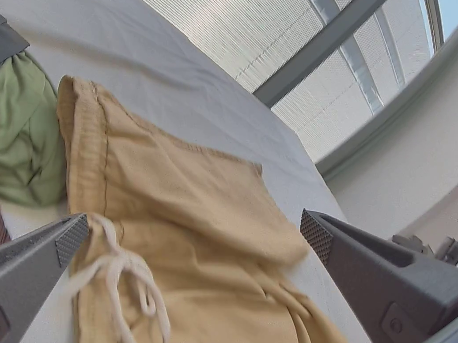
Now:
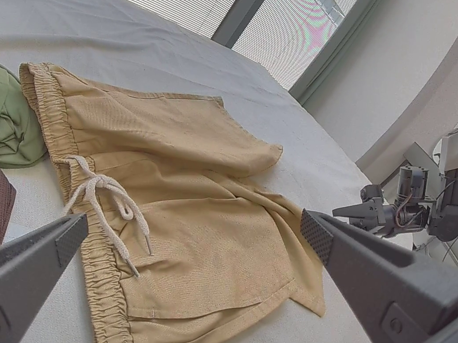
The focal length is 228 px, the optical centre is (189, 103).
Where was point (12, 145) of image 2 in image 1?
[22, 177]
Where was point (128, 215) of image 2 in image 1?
[149, 308]
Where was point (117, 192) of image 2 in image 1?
[143, 278]
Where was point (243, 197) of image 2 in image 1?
[271, 294]
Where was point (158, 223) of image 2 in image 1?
[178, 317]
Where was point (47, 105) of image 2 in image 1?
[84, 141]
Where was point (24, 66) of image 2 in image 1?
[69, 80]
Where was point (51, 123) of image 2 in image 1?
[82, 167]
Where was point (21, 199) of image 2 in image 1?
hidden
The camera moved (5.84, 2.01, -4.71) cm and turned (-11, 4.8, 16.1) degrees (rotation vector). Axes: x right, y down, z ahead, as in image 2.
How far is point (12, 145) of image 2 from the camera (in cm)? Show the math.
In image 1: (22, 177)
Lens distortion: too large to triangulate
Depth by eye ≈ 19.7 cm
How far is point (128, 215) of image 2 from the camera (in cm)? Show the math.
In image 1: (149, 308)
Lens distortion: too large to triangulate
Depth by eye ≈ 20.7 cm
